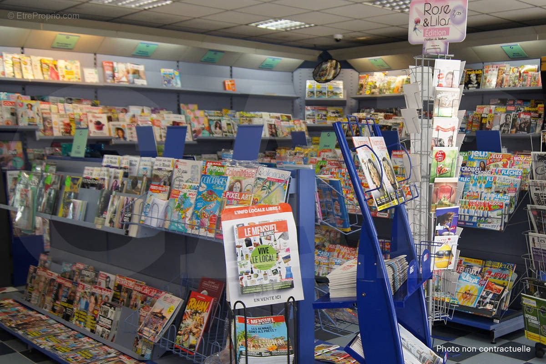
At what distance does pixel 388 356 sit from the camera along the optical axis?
6.41 ft

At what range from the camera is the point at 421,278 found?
228 centimetres

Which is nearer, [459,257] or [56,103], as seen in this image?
[459,257]

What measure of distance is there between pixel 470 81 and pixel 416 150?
17.2 ft

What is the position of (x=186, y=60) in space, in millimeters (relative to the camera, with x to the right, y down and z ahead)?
(-1282, -1800, 7445)

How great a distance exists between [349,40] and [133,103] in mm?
3620

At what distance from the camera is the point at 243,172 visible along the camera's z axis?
237 cm

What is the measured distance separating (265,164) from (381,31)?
540cm

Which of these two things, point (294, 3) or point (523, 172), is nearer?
point (523, 172)

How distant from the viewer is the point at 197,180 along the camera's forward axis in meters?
2.62

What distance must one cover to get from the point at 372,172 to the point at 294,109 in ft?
23.5

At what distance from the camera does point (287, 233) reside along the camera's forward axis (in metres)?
2.01

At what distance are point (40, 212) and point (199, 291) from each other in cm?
183

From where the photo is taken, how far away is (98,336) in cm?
323

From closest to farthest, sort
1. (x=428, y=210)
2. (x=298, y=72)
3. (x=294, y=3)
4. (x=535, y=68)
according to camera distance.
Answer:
1. (x=428, y=210)
2. (x=294, y=3)
3. (x=535, y=68)
4. (x=298, y=72)

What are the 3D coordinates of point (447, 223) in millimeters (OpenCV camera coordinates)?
(973, 229, 2801)

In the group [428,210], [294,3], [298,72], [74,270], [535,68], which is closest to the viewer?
[428,210]

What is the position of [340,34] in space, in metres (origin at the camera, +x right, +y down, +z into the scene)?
(1.00, -2.20, 7.54)

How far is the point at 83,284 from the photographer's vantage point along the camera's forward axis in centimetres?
359

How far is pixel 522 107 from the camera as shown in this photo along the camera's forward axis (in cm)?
663

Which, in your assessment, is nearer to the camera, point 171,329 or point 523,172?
point 171,329

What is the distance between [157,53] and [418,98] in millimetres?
5262

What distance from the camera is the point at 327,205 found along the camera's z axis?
9.94ft
